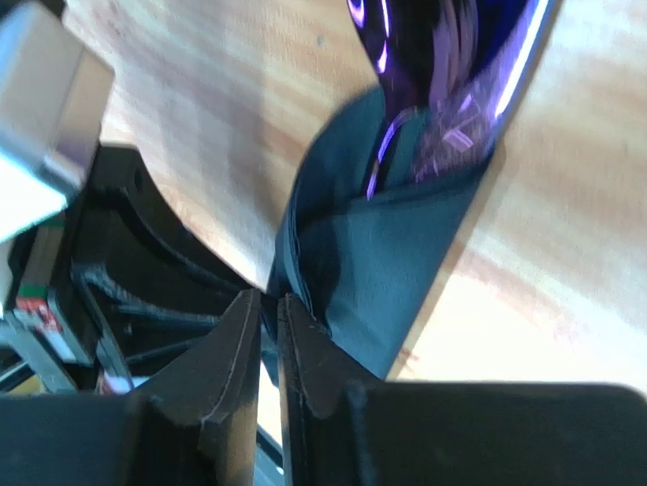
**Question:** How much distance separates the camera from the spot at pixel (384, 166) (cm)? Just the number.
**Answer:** 15.7

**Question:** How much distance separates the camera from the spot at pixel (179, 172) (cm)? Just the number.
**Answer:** 25.8

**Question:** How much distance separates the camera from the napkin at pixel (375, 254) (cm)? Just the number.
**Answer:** 17.5

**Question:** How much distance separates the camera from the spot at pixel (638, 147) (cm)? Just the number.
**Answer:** 11.2

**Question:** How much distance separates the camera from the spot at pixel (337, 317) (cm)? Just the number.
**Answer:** 20.5

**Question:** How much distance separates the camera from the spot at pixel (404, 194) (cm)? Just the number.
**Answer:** 15.5

